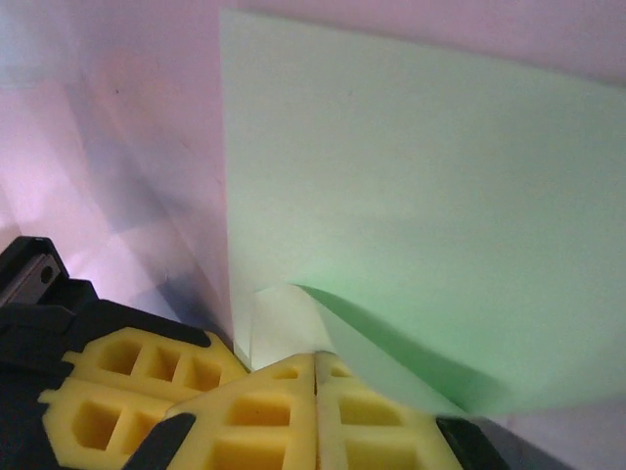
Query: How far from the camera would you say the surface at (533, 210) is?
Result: 4.8 centimeters
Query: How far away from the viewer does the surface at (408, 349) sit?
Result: 7.2 centimeters
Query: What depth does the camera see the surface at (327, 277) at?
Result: 8.2 centimeters
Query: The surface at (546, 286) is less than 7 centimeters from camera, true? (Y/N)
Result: Y
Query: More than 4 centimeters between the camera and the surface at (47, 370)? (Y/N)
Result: Y
